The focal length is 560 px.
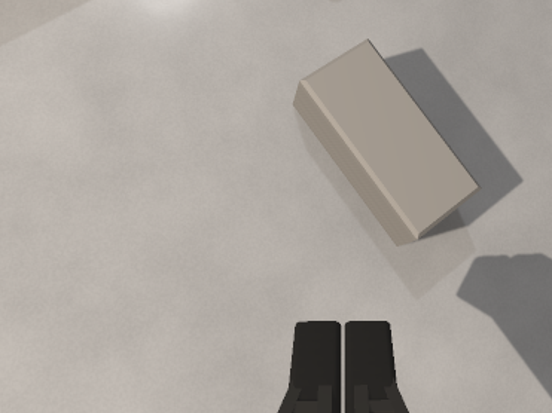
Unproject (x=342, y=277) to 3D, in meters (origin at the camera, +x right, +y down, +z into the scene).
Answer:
(0.021, 0.022, 0.178)

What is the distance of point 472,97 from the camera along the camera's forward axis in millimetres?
191

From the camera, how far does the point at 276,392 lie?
17.1cm

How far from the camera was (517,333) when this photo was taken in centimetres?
17.9

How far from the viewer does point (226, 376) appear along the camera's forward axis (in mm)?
171

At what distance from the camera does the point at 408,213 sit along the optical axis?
15.8cm

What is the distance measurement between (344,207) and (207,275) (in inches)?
1.86

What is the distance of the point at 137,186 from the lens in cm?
17.8

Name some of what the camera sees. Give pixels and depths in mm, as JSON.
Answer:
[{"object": "block", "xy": [384, 143], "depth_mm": 161}]

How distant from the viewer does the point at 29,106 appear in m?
0.18

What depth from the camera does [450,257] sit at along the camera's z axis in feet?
0.59

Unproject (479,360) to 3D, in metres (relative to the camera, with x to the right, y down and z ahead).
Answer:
(0.065, 0.049, 0.177)

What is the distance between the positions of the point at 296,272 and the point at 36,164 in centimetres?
8.4
